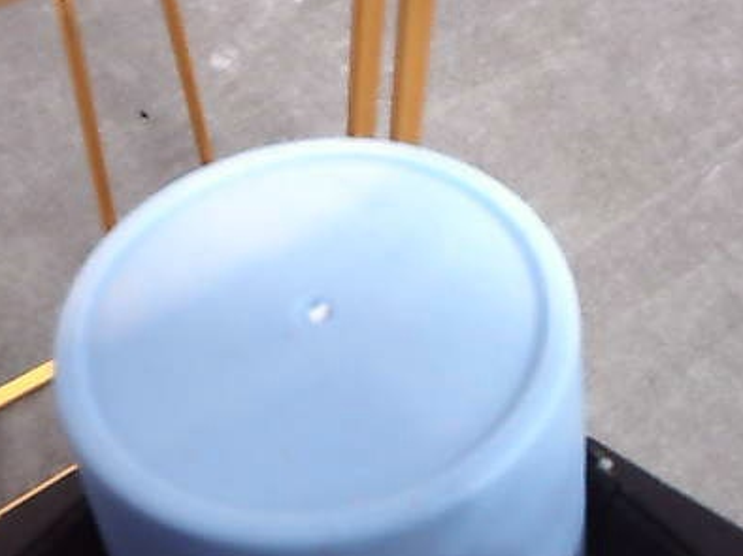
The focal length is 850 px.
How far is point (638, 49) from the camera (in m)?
0.341
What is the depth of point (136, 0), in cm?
35.5
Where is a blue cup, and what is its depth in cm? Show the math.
Position in the image: (321, 362)
Endpoints: (77, 450), (582, 442)
Apparent size = √((582 − 77)² + (450 − 442)²) = 505 px
Actual size ≈ 5.1 cm
Depth = focal length × actual size / apparent size = 850 × 5.1 / 505 = 8.6 cm
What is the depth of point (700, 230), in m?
0.289
